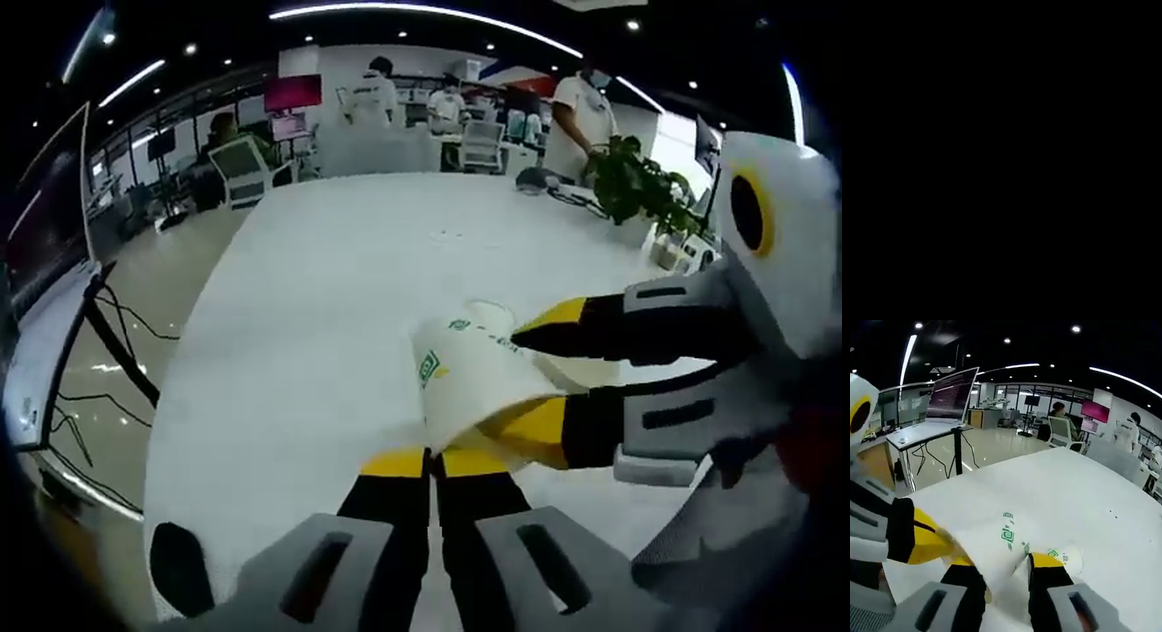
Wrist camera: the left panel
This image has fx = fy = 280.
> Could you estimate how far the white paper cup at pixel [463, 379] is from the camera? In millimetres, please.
113
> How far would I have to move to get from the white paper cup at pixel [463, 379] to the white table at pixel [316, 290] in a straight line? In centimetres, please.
34.6
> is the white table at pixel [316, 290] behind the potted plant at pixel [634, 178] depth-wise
No.
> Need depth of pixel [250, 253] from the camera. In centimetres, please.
48.1
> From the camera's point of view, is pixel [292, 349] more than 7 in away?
Yes.
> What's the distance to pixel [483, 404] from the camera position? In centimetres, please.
9.7
